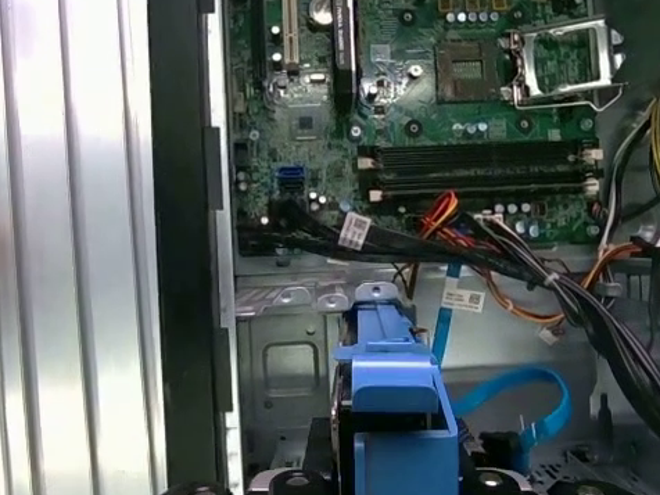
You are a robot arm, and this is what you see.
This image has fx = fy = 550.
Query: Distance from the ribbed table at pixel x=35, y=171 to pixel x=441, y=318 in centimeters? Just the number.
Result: 28.8
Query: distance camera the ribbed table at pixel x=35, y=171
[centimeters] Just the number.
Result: 37.8
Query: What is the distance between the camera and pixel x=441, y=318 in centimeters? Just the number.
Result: 32.6
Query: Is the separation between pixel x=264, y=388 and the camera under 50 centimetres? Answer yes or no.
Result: Yes.
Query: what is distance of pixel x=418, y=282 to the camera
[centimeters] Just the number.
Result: 37.3
